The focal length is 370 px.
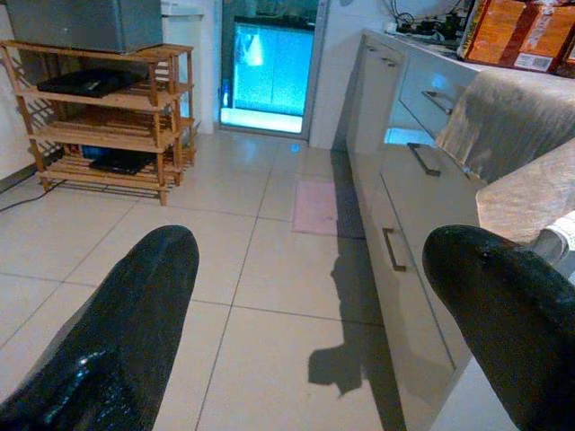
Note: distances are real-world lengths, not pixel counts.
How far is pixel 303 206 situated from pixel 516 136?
1.160m

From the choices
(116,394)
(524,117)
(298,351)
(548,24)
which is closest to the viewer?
(116,394)

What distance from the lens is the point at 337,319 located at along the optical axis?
109.4cm

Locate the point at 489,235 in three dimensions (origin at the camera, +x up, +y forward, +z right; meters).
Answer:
(-0.006, 0.085, 0.046)

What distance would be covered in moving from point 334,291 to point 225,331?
0.374 meters

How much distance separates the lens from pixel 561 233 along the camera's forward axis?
0.344 metres

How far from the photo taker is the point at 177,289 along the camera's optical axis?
8.7 centimetres

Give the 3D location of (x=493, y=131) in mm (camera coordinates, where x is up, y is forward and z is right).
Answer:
(112, 519, 289)

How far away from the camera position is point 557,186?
0.351 m

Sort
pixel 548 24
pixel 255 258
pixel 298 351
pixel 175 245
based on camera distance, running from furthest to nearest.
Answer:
1. pixel 255 258
2. pixel 298 351
3. pixel 548 24
4. pixel 175 245

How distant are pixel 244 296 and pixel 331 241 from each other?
439mm

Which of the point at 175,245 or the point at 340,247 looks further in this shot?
the point at 340,247

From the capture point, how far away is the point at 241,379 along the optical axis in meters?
0.898

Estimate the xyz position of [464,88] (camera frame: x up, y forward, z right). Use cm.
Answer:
(22.0, 66.1, 31.6)

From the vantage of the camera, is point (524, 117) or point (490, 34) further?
point (490, 34)

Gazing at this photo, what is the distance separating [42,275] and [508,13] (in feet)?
4.408

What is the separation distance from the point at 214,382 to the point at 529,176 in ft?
2.630

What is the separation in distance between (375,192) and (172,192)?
865 mm

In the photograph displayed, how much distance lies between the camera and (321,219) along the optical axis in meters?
1.534

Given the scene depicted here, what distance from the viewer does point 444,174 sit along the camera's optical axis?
704 mm

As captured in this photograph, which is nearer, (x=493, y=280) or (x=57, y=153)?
(x=493, y=280)

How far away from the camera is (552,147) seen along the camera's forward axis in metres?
0.401

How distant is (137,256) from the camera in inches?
3.05
